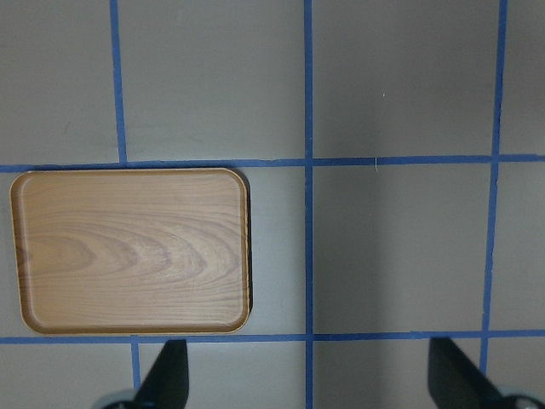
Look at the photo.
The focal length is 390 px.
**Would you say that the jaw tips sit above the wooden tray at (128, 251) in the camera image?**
no

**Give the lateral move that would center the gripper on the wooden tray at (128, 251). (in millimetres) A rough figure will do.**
209 mm to the left

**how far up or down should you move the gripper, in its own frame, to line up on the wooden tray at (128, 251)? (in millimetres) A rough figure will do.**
43 mm down

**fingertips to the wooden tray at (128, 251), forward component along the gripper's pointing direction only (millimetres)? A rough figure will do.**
365 mm

